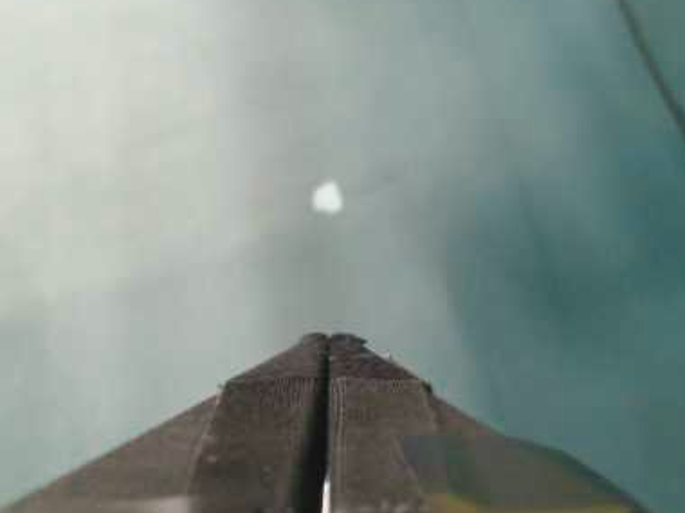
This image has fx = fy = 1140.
Q1. Figure out whether the point at [484, 346] or the point at [401, 162] is nearer the camera.
A1. The point at [484, 346]

Q2. Please estimate how far the point at [163, 362] lies from the point at [401, 162]. No need to be exact. Say it as you would aloud.
A2. One hundred thirty-seven millimetres

Q3. How far back from the lens is the point at [164, 247]? No need to be exact. Say it as you would aloud.
A3. Five hundred one millimetres

Q4. Which of these is closer to the viewer: the point at [604, 422] or the point at [296, 18]?
A4. The point at [604, 422]

